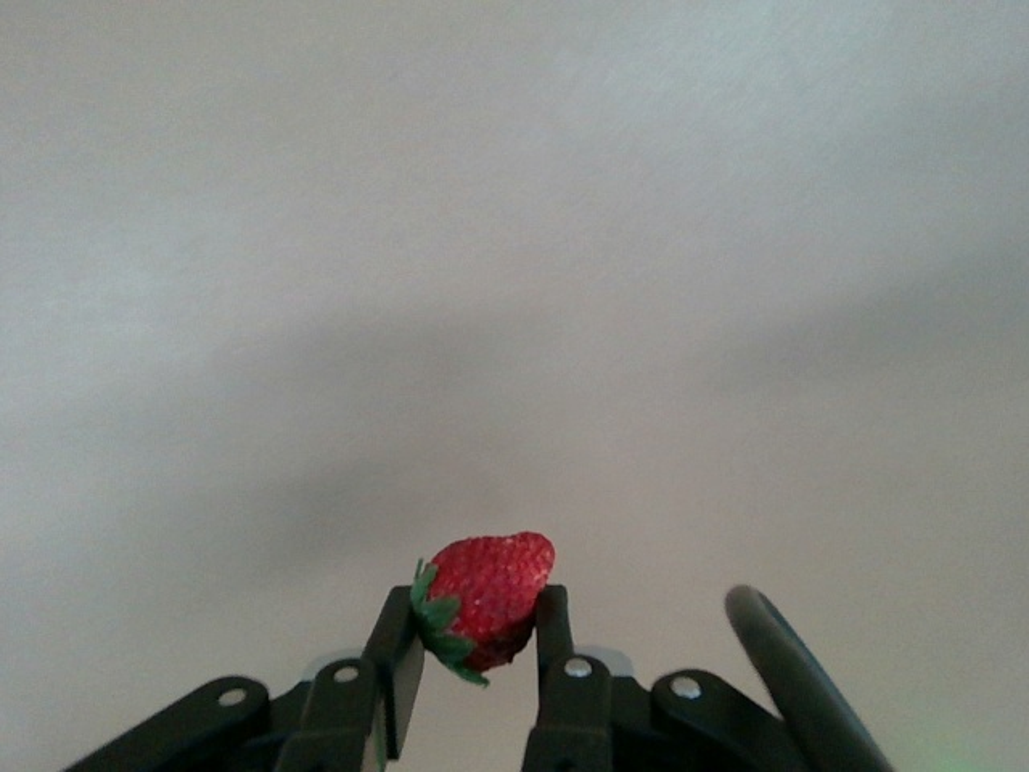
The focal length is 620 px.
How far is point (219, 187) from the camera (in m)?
0.334
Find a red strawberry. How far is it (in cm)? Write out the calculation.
Position in the image: (476, 591)
Opposite edges: (452, 670), (494, 538)
Apparent span = sqrt((494 - 452)**2 + (670 - 538)**2) = 139 px
Physical span ~ 3.2 cm
Depth = focal length * physical span / apparent span = 620 * 3.2 / 139 = 14.3 cm
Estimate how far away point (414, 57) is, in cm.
31.6
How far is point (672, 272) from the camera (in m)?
0.344
